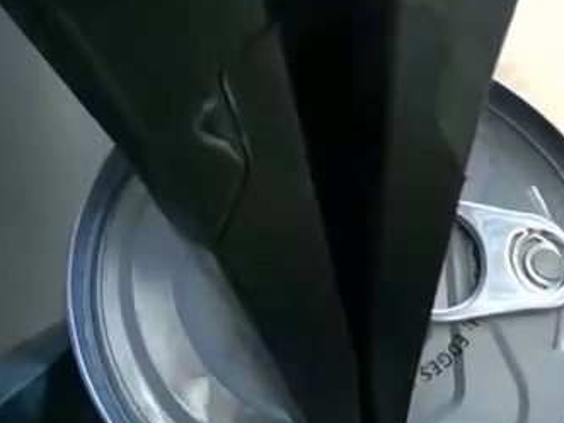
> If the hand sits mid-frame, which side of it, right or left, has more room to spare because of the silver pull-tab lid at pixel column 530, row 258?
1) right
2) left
2
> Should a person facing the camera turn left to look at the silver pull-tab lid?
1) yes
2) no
1
